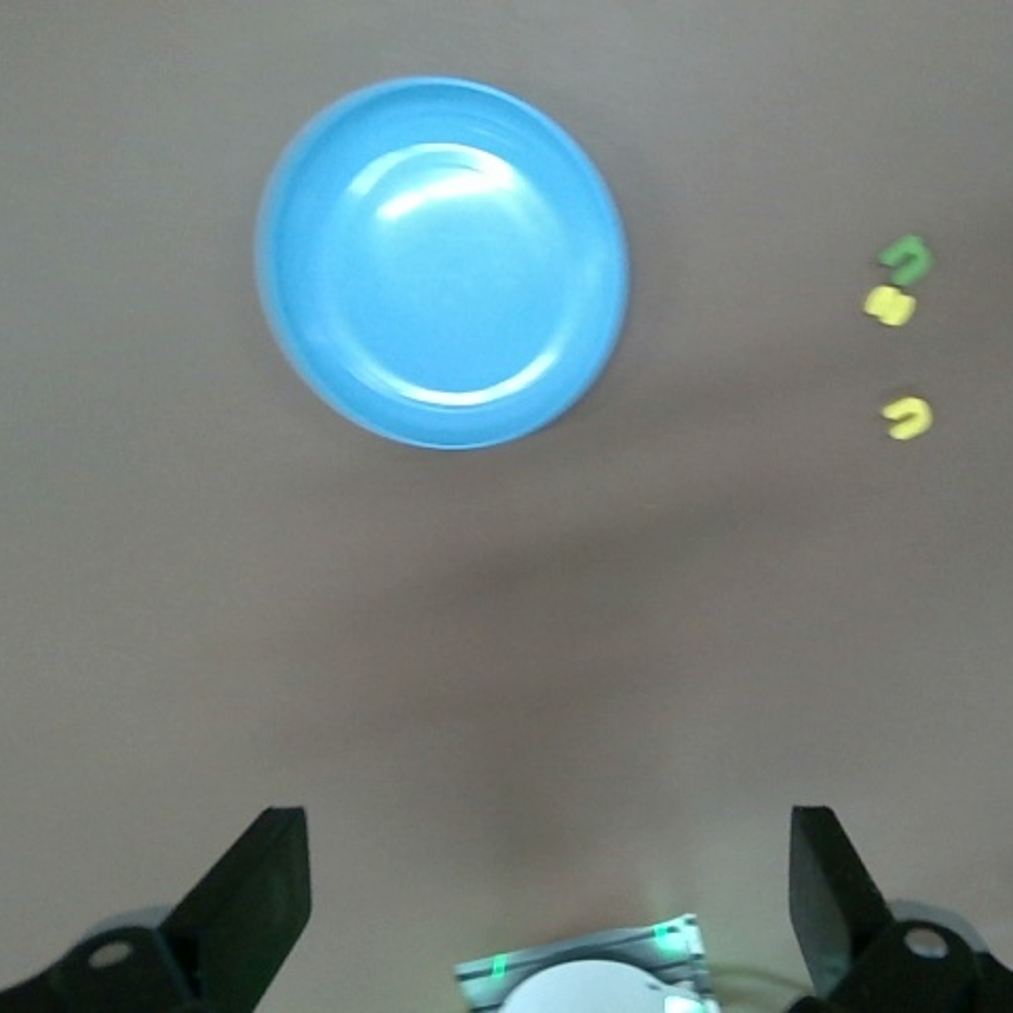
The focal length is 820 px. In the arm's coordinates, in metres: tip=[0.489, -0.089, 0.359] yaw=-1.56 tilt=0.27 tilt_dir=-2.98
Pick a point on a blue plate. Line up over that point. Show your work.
Blue plate: at (444, 262)
Going straight down, the gripper lands at: (558, 420)
Gap right in the picture ≈ -0.061 m
Gap up in the picture ≈ 0.089 m
Picture right, in the arm's axes = (cos(yaw), sin(yaw)) = (cos(-1.56), sin(-1.56)) = (0.011, -1.000)
Picture up, in the arm's axes = (-sin(yaw), cos(yaw)) = (1.000, 0.011)
Move = gap right × picture right + gap up × picture up = -0.061 × (0.011, -1.000) + 0.089 × (1.000, 0.011) = (0.088, 0.062) m
Goal = tip + move = (0.489, -0.089) + (0.088, 0.062) = (0.577, -0.027) m
Length of the move = √(0.088² + 0.062²) = 0.108 m
Lined up before the move (within 0.02 m)? 0.108 ≥ 0.02, so no
